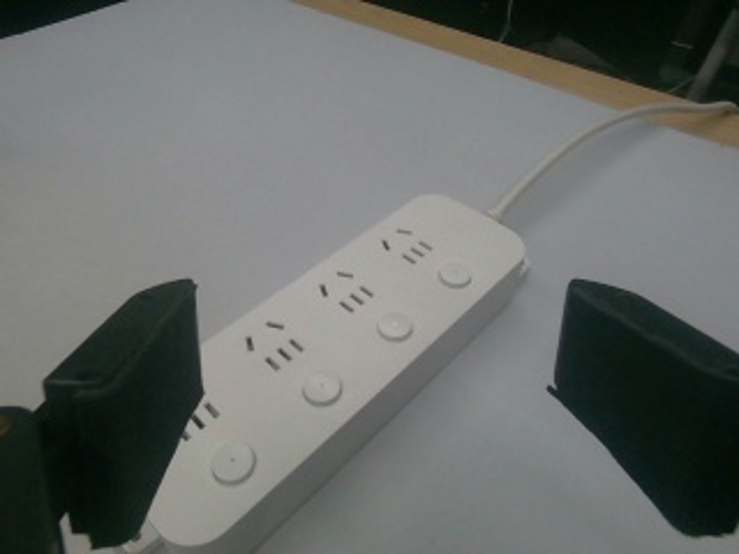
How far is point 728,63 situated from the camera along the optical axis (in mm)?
1455

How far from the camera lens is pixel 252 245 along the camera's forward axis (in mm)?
289

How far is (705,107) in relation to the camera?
421mm

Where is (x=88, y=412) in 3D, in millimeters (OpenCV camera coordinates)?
(-35, 17, 60)

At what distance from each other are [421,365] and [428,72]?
31.9 centimetres

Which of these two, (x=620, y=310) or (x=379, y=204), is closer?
(x=620, y=310)

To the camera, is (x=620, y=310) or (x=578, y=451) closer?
(x=620, y=310)

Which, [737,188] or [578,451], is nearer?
[578,451]

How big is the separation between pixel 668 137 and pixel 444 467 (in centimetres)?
31.0

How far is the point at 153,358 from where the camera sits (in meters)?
0.072

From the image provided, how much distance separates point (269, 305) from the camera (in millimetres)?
218

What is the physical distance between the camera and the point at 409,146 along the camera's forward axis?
1.199ft

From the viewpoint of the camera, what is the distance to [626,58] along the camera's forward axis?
67.40 inches

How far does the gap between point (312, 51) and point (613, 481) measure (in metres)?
0.427

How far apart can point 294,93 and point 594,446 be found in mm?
339

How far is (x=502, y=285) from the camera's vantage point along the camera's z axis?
0.790 feet

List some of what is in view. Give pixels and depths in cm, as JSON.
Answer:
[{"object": "strip", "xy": [354, 331], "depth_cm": 21.1}]

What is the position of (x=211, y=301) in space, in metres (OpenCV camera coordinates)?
(-0.084, 0.013, 0.258)
